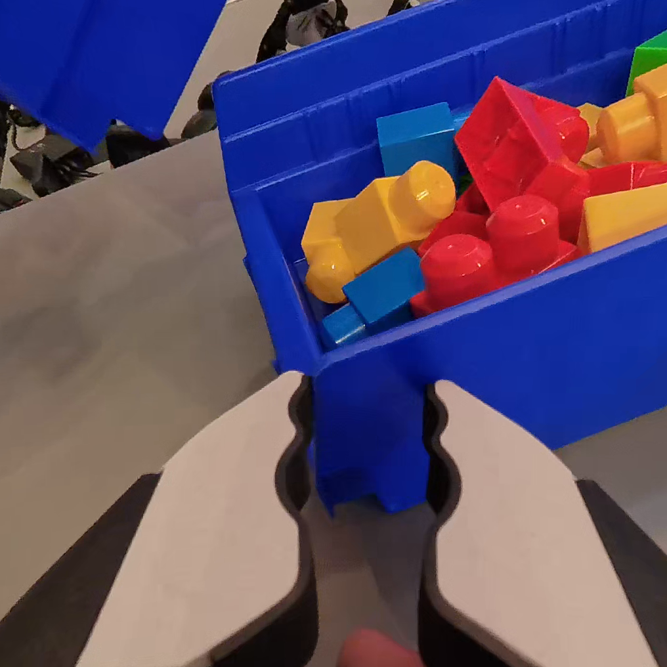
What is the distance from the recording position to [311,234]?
26.9cm

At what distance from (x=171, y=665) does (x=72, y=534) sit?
20.2cm

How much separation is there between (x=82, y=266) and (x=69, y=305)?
1.81 inches

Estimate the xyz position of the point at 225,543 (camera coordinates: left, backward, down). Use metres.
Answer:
(0.016, -0.078, 0.033)

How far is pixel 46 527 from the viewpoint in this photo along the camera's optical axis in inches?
9.34

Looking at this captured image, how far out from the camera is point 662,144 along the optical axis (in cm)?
23.7

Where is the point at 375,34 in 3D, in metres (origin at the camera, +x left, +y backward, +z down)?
(-0.021, -0.275, -0.137)

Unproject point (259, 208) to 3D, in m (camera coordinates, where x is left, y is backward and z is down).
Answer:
(0.034, -0.265, -0.056)

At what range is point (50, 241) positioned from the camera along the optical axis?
1.456 feet

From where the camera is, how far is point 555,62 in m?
0.297

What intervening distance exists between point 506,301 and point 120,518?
97 mm

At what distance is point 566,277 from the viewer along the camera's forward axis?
0.428 feet

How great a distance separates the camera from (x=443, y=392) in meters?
0.117

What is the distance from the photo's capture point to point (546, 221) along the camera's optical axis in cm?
19.0

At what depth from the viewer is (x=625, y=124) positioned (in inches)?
9.28
